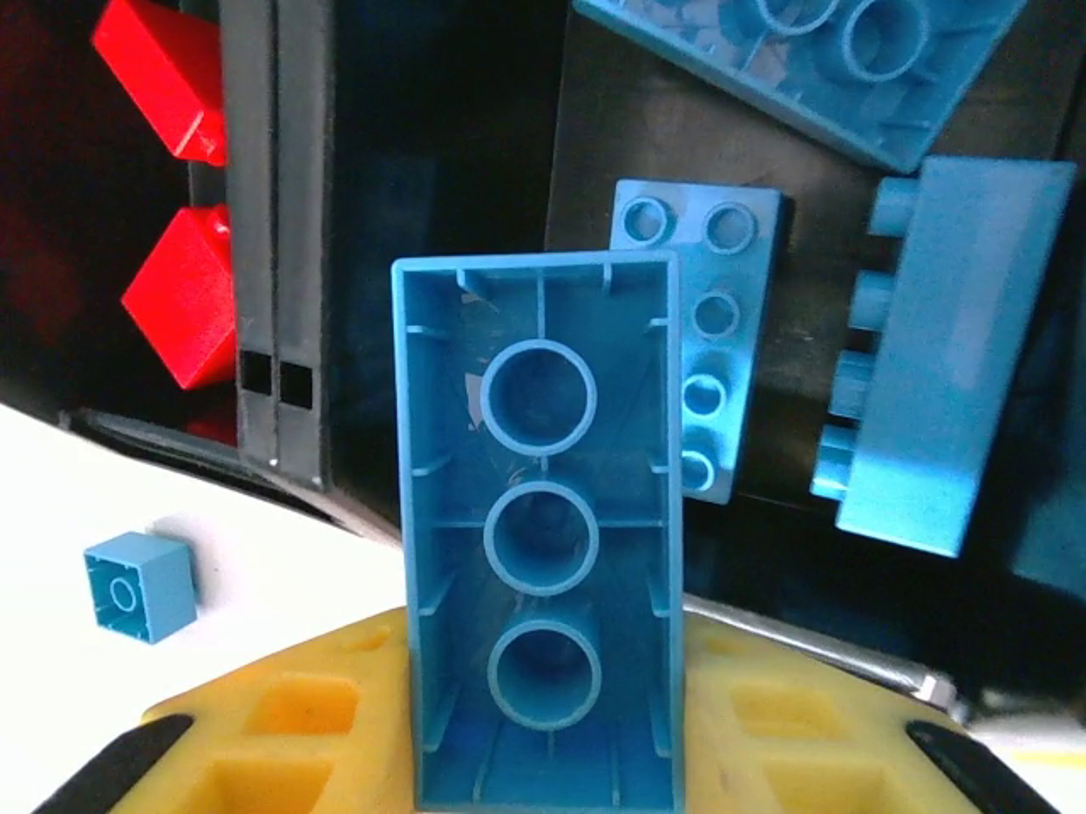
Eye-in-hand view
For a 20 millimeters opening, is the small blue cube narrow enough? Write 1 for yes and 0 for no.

0

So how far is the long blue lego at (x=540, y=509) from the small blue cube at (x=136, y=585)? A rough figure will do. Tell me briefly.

About 220 millimeters, straight-line.

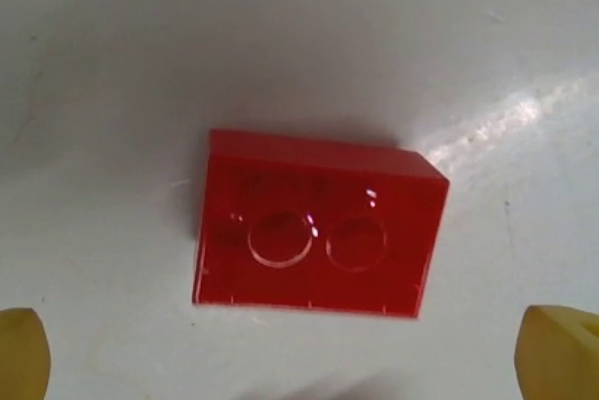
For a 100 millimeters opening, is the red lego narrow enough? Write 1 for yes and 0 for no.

1

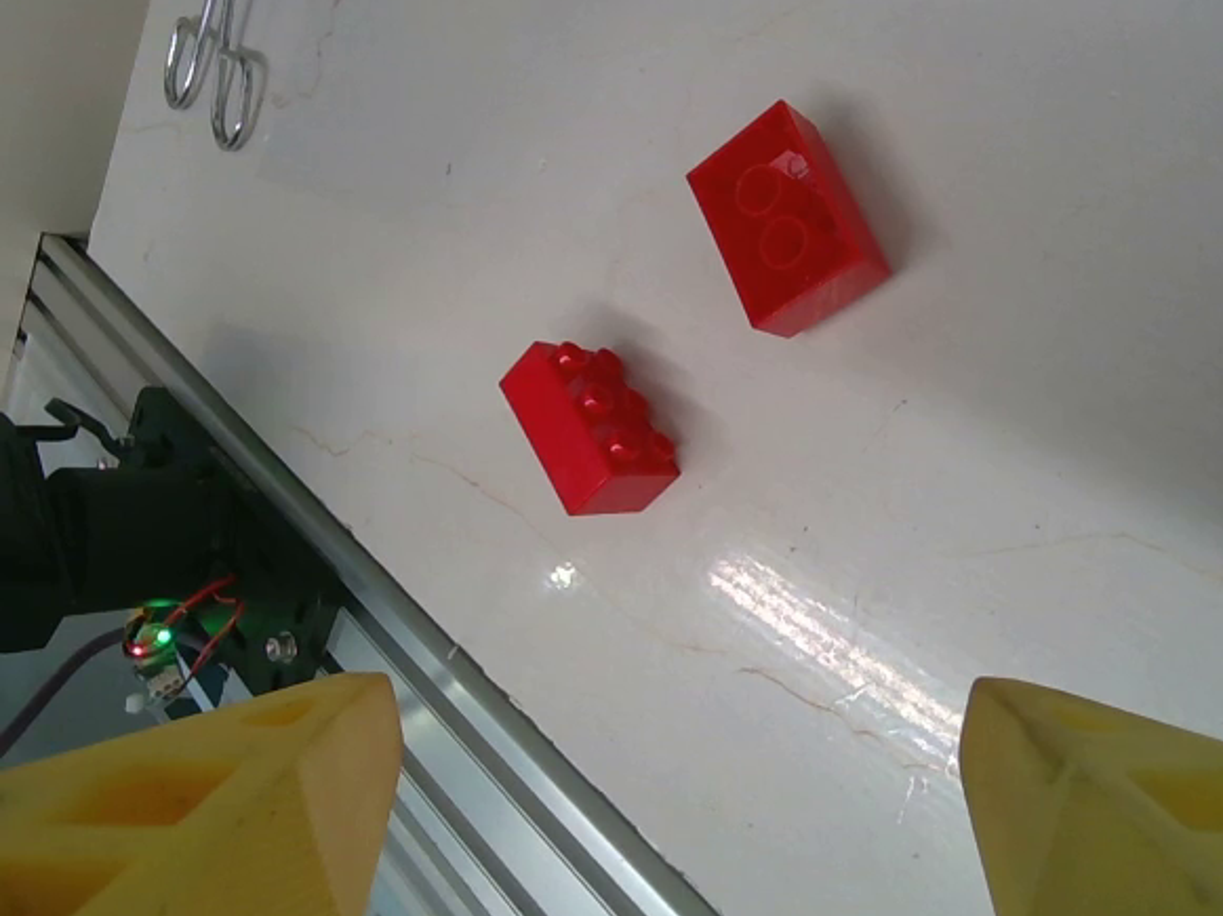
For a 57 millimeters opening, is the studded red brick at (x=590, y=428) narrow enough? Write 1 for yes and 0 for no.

1

